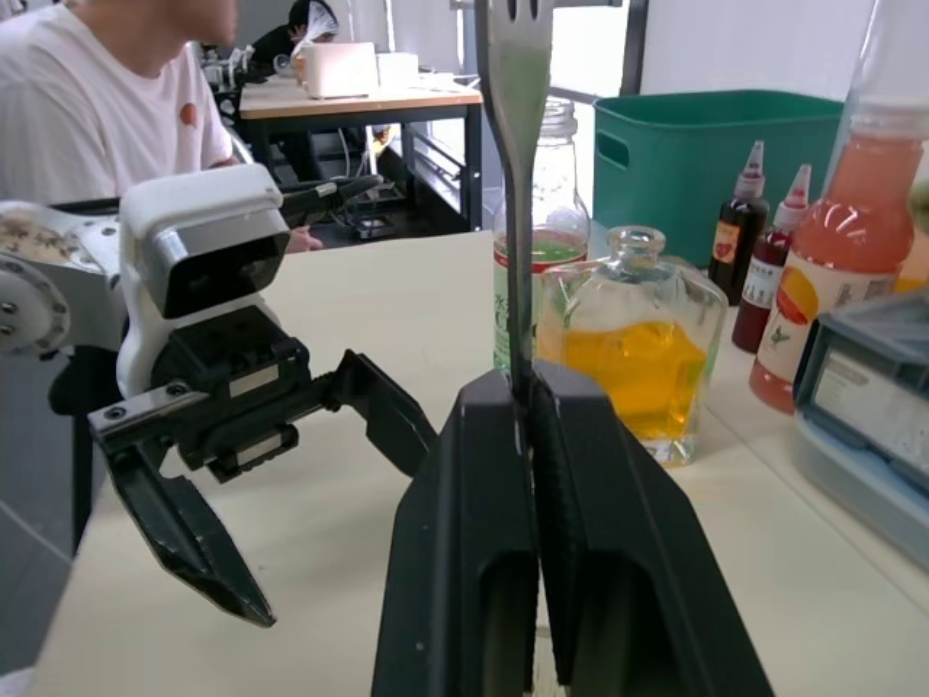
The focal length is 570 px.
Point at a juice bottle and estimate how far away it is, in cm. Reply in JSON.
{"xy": [852, 240], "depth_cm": 33.3}
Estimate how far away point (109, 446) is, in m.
0.18
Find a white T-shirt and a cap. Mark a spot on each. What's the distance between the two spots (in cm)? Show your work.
White T-shirt: at (92, 129), depth ≈ 80.9 cm
Cap: at (749, 188), depth ≈ 47.2 cm
Gap across the image ≈ 79.2 cm
Depth gap = 80.9 − 47.2 = 33.7 cm
Distance = √(gap across the image² + depth gap²) = √(79.2² + 33.7²) = 86.1 cm
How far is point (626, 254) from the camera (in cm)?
30.0
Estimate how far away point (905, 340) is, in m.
0.29
